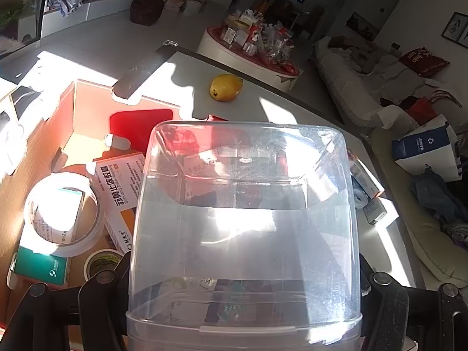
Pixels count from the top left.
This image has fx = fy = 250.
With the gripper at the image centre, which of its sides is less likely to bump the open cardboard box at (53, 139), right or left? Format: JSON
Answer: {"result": "right"}
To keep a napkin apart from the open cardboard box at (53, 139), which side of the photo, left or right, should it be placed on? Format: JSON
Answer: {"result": "right"}
